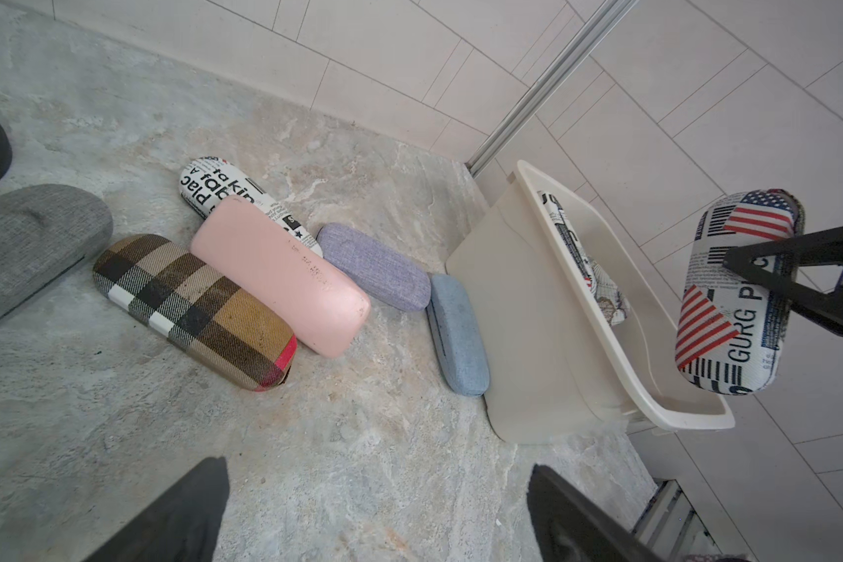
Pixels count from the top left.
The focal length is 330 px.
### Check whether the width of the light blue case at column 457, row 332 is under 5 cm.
no

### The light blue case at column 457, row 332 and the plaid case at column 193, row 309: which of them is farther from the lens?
light blue case

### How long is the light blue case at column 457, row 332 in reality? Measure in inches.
6.0

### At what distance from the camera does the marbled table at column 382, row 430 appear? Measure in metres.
0.319

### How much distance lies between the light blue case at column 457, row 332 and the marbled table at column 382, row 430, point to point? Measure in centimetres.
14.6

